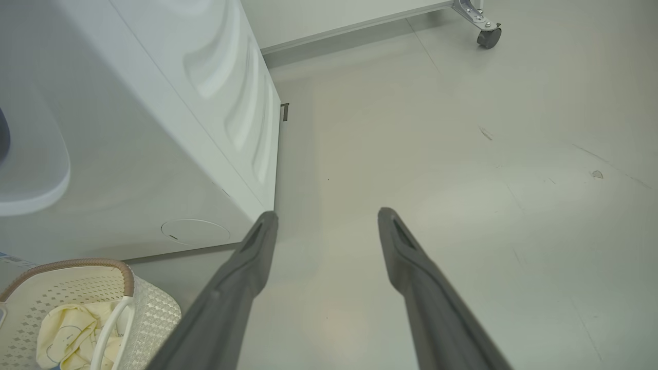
est. distance the spot at (508, 276) to the spot at (198, 234) (centimetres): 48.7
distance camera to the spot at (85, 354) (centimetres): 37.8
distance camera to the spot at (225, 58) (centimetres): 39.2
farther of the spot at (311, 34) and the spot at (149, 150): spot at (311, 34)
Distance (the spot at (85, 354), the spot at (311, 34)) (centimetres): 83.2
the spot at (508, 276) z-depth (centimetres): 35.2
